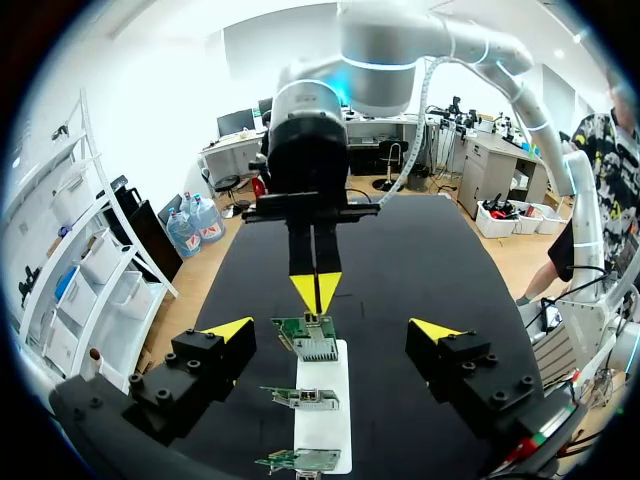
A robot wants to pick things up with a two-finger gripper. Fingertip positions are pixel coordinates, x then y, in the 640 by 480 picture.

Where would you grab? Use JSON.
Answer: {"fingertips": [[295, 409], [297, 383]]}

